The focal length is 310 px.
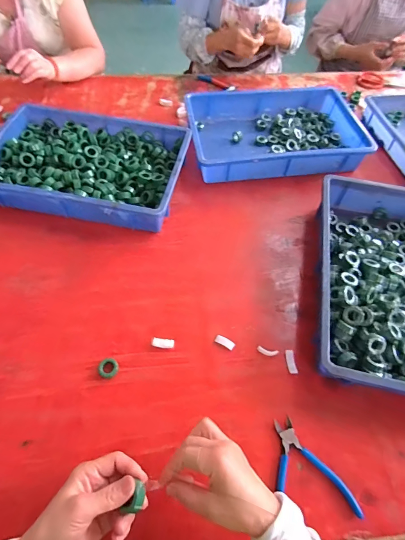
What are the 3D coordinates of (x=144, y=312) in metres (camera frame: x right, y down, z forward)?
(-0.109, 0.078, 0.578)

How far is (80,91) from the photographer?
0.964 meters

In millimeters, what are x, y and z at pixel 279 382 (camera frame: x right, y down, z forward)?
(127, 187, 515)

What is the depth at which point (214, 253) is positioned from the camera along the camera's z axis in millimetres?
652

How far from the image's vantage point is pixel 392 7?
1.104 meters

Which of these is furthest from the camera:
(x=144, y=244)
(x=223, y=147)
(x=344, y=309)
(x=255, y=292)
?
(x=223, y=147)

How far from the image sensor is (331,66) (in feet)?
4.372

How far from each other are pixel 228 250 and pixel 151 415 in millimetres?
348

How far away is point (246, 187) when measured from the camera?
78.2 cm

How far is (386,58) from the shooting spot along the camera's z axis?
43.49 inches

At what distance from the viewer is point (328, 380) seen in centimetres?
51.8

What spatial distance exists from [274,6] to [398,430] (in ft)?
4.109

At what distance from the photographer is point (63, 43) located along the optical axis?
1.020m

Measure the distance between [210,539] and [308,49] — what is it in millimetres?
1577

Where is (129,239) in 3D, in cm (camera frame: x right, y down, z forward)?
(-15.8, -6.6, 67.0)

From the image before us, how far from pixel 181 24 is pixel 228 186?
74.6 centimetres

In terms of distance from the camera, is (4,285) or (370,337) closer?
(370,337)

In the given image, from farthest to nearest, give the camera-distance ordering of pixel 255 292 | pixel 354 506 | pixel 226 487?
pixel 255 292
pixel 354 506
pixel 226 487

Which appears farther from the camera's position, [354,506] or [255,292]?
[255,292]

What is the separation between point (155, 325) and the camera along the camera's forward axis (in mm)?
562

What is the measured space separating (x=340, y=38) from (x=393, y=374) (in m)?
1.305

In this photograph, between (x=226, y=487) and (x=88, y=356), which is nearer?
(x=226, y=487)

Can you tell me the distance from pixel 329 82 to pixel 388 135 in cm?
33.9
